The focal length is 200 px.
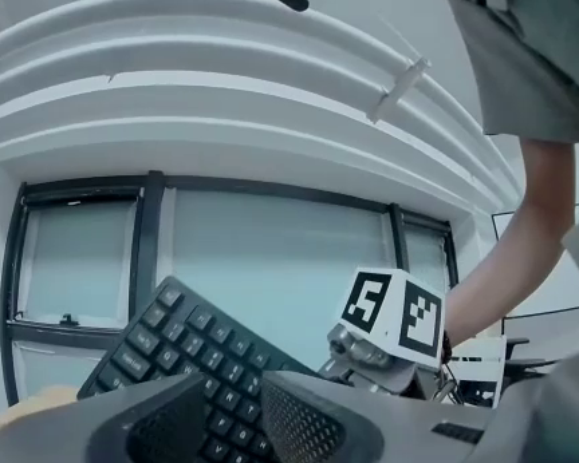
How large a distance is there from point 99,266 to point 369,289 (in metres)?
1.165

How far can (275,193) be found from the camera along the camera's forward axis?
4.046 feet

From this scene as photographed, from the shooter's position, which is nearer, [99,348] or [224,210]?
[99,348]

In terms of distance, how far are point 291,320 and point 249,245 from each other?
0.476 meters

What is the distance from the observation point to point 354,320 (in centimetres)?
17.5

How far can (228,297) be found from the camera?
0.953m

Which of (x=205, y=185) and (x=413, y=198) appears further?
(x=413, y=198)

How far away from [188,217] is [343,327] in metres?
1.025

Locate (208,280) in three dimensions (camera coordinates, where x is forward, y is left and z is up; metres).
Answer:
(0.941, 0.405, -0.242)

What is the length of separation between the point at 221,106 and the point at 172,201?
0.545 meters

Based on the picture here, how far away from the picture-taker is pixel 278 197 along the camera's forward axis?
4.133 ft

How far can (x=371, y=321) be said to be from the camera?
0.153 meters

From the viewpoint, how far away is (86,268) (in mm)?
698

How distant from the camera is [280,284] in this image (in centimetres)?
108.9

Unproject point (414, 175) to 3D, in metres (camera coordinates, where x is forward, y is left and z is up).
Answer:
(1.392, -0.875, 0.405)

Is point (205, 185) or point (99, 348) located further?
point (205, 185)

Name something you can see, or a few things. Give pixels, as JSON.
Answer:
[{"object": "keyboard", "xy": [189, 347]}]

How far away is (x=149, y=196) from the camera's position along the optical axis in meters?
0.881
